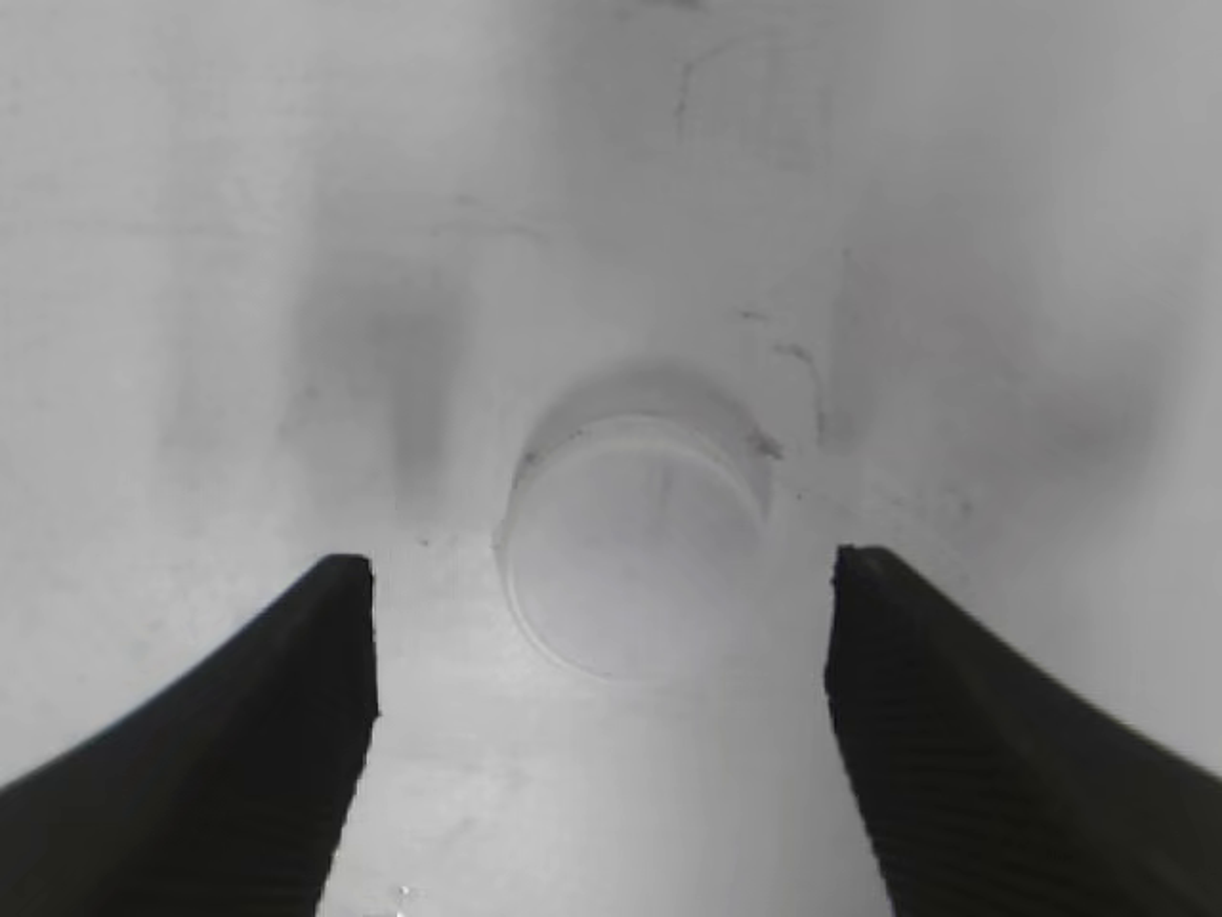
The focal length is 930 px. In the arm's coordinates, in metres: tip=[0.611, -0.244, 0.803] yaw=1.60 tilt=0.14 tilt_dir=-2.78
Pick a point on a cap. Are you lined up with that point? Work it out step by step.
Cap: pixel (634, 547)
Going straight down, the gripper lands at: (610, 553)
Gap right in the image ≈ 0.003 m
Gap up in the image ≈ 0.001 m
Image right, in the arm's axes = (cos(yaw), sin(yaw)) = (cos(1.60), sin(1.60)) = (-0.029, 1.000)
Image up, in the arm's axes = (-sin(yaw), cos(yaw)) = (-1.000, -0.029)
Move = gap right × image right + gap up × image up = 0.003 × (-0.029, 1.000) + 0.001 × (-1.000, -0.029) = (-0.001, 0.003) m
Goal = tip + move = (0.611, -0.244) + (-0.001, 0.003) = (0.610, -0.241) m
Distance to move = √((-0.001)² + 0.003²) = 0.003 m
Lined up (within 0.02 m)? 0.003 < 0.02, so yes
